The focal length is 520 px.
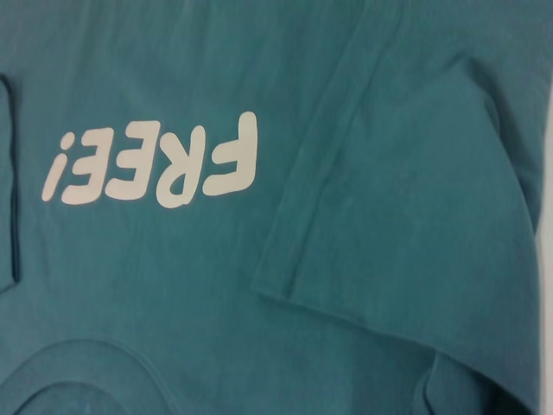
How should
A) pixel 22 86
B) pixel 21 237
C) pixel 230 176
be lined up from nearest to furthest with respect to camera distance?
pixel 230 176 → pixel 21 237 → pixel 22 86

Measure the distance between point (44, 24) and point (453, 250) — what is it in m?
0.394

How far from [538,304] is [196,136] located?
8.11 inches

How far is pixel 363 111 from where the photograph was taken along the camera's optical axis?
0.262m

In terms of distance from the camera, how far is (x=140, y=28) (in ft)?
1.237

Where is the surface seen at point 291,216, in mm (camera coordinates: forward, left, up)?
(265, -5, -3)

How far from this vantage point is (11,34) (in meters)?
0.468

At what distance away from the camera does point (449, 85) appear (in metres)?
0.239

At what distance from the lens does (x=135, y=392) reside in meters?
0.280

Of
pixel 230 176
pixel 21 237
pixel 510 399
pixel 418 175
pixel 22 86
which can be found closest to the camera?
pixel 510 399

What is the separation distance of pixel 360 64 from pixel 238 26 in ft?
0.313

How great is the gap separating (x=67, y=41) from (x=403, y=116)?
0.298 m

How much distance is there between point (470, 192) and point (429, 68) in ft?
0.224

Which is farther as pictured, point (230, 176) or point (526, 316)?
point (230, 176)

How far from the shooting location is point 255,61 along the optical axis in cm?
31.1

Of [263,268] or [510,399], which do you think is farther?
[263,268]

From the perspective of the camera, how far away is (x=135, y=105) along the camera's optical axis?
1.163ft

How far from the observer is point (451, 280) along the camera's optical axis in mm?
212

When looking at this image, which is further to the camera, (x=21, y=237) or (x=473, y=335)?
(x=21, y=237)

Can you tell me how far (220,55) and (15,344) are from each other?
0.743ft

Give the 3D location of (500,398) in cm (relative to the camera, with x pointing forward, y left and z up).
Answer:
(19.9, -8.2, -7.1)

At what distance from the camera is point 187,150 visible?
31.7 cm

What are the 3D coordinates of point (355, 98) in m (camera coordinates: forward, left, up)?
(0.267, -0.038, 0.057)
